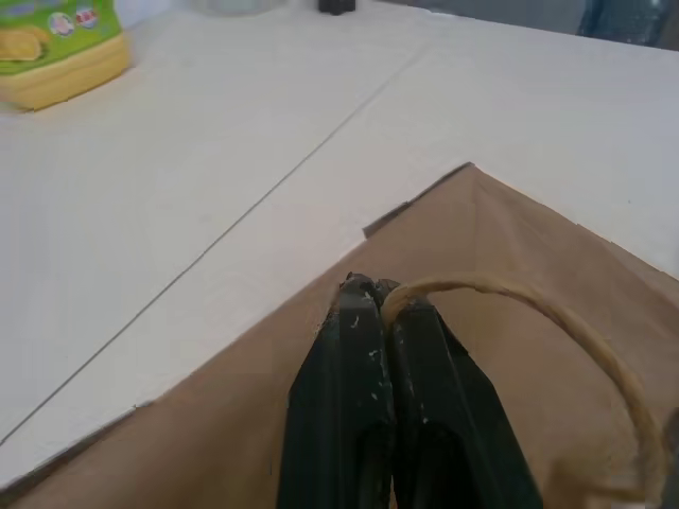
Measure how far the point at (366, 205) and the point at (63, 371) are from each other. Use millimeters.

224

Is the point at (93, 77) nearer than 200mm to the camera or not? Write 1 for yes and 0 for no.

0

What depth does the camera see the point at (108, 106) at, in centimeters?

44

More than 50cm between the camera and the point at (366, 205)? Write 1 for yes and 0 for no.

0

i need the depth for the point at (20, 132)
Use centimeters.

42

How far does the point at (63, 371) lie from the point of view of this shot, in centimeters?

24

